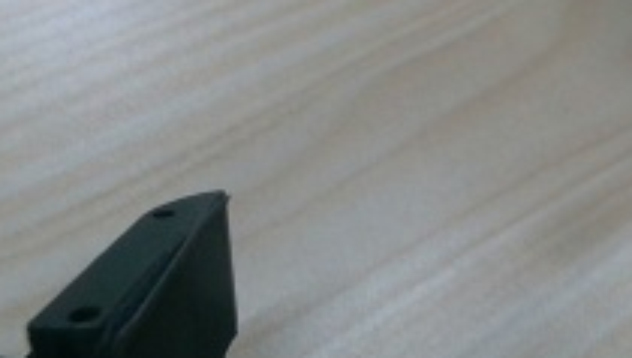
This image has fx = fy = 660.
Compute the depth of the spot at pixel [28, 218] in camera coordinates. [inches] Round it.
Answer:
approximately 5 inches
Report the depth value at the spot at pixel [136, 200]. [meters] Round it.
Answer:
approximately 0.14 meters
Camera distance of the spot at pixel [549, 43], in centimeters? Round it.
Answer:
approximately 15 centimeters
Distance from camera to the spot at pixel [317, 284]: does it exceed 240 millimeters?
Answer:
no
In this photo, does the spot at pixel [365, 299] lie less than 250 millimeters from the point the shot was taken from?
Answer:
yes
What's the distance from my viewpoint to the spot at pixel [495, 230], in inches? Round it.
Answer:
approximately 5 inches
